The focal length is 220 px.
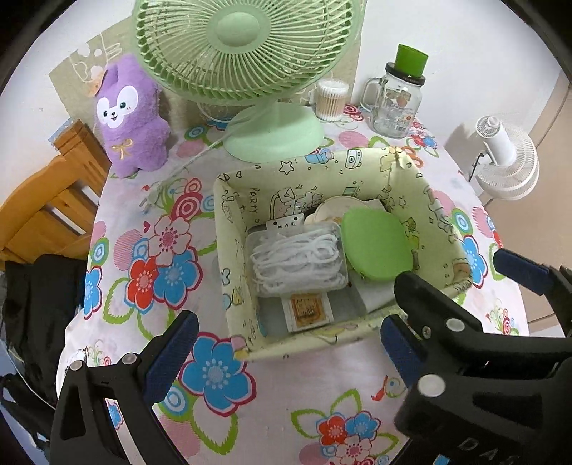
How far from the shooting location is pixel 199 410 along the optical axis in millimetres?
178

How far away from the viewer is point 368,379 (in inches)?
7.59

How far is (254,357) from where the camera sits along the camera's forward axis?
0.120 meters

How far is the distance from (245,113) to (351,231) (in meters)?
0.304

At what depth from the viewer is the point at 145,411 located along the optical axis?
1.67 inches

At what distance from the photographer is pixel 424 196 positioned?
0.180 meters

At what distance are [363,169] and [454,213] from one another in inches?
8.36

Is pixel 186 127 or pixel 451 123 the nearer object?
pixel 186 127

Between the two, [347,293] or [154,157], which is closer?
[347,293]

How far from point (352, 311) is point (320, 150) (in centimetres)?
25.2

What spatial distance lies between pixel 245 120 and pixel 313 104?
0.155m

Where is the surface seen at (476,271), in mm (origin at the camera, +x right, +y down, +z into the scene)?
(283, 33, 238)

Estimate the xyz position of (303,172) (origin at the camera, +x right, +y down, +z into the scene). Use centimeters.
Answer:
(1.4, -7.0, 19.2)

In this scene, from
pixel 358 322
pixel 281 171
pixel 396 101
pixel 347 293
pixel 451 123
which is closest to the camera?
pixel 358 322

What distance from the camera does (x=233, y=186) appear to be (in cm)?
18.9

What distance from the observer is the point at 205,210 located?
28.0 centimetres

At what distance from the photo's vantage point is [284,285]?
190mm

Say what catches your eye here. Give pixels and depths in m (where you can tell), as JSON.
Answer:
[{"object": "flat green oval case", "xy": [375, 243], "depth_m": 0.191}, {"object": "glass mug jar", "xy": [397, 103]}, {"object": "white fan", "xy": [507, 161]}, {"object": "orange-printed card", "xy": [309, 309], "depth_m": 0.197}, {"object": "green desk fan", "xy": [243, 43]}, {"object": "pale green fabric box", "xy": [311, 164], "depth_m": 0.187}]
